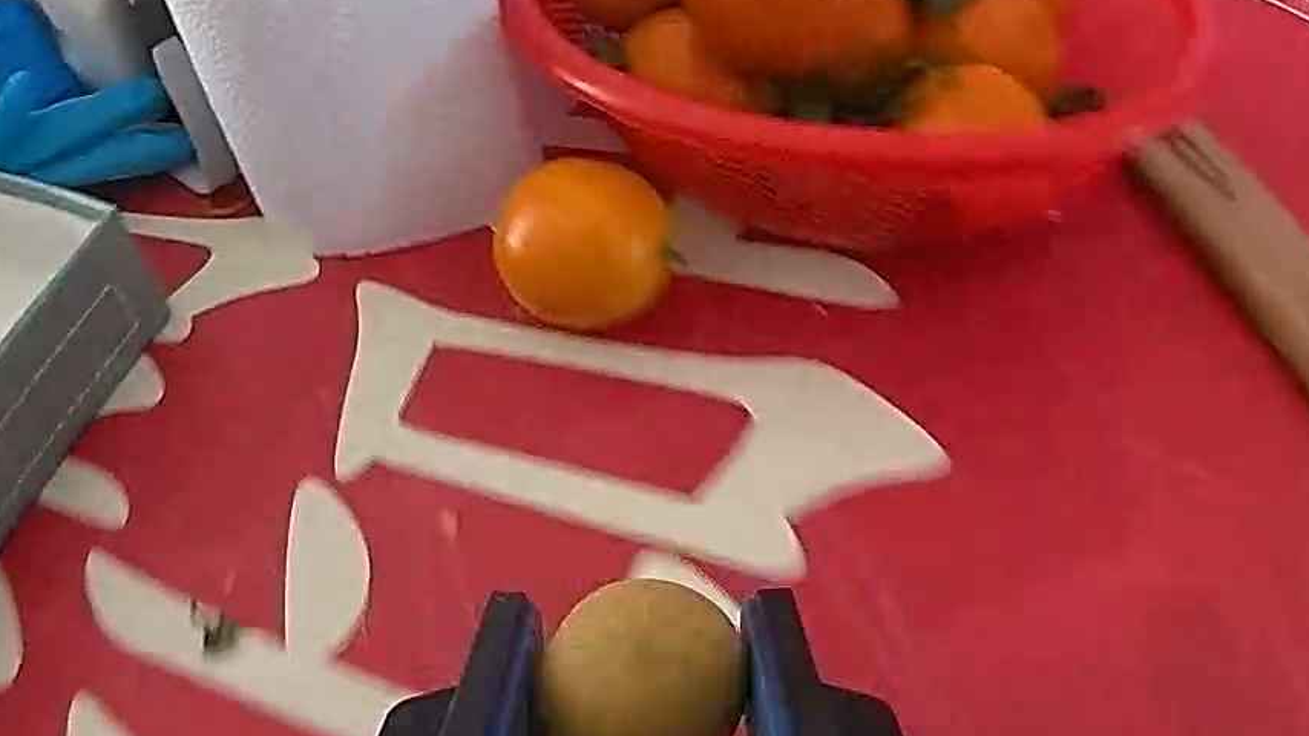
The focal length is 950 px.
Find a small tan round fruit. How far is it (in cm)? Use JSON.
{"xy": [644, 680], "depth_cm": 9.8}
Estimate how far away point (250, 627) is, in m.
0.162
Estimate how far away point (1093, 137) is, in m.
0.150
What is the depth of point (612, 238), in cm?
17.9
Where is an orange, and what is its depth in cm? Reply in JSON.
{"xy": [584, 230], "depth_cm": 18.0}
